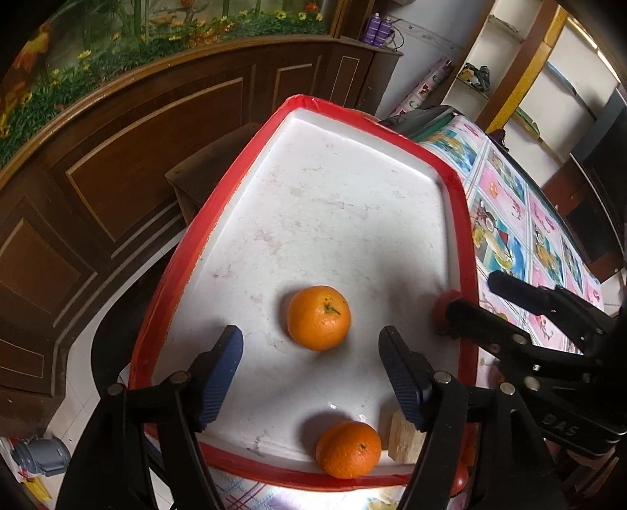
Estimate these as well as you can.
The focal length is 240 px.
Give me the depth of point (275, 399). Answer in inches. Around 4.6 inches.
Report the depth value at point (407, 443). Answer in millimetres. Approximately 102 millimetres.
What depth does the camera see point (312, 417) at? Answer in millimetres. It's 118 millimetres away.
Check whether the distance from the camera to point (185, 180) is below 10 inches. no
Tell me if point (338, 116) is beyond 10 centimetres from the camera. yes
